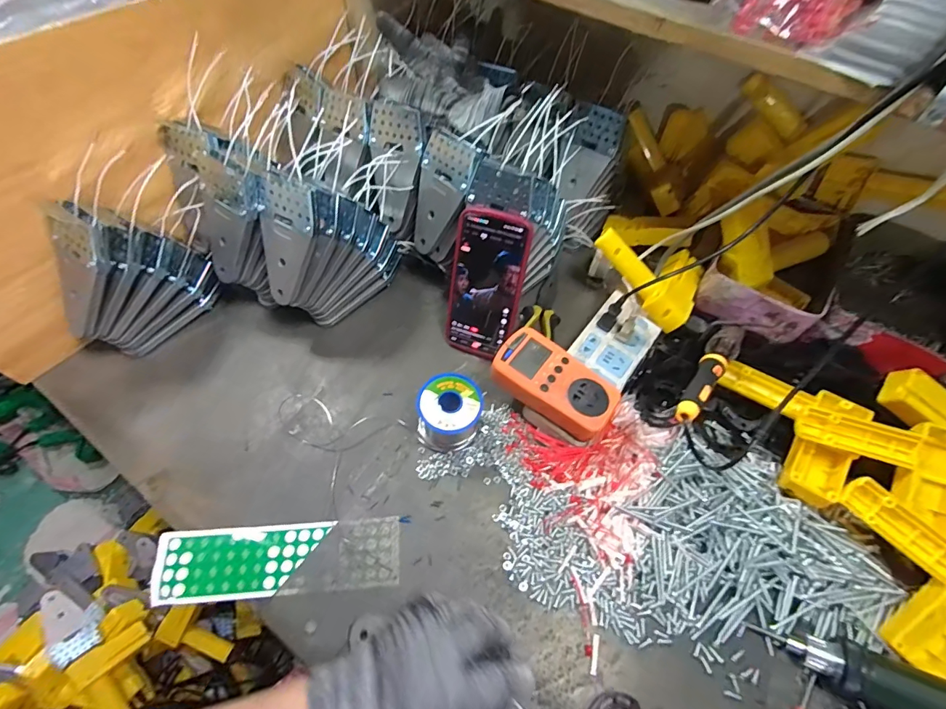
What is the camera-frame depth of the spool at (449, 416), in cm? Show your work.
Edge pixels: (449, 372), (449, 450)
Actual size parallel to the image plane ~ 8.3 cm
Size in pixels = 450 - 372 = 78 px
Focal length ~ 430 px
Distance = focal length * actual size / size in pixels = 430 * 8.3 / 78 = 45.8 cm
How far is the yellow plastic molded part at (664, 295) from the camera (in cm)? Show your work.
Edge pixels: (607, 228), (681, 326)
Actual size parallel to the image plane ~ 15.6 cm
Size in pixels = sqrt((681 - 607)**2 + (326 - 228)**2) = 123 px
Distance = focal length * actual size / size in pixels = 430 * 15.6 / 123 = 54.5 cm
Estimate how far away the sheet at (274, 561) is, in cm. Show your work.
Edge pixels: (152, 569), (399, 553)
Actual size parallel to the image plane ~ 23.4 cm
Size in pixels = sqrt((399 - 152)**2 + (569 - 553)**2) = 248 px
Distance = focal length * actual size / size in pixels = 430 * 23.4 / 248 = 40.6 cm
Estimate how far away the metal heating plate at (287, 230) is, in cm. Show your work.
Edge pixels: (286, 175), (286, 305)
Actual size parallel to the image plane ~ 13.5 cm
Size in pixels = 305 - 175 = 130 px
Distance = focal length * actual size / size in pixels = 430 * 13.5 / 130 = 44.7 cm
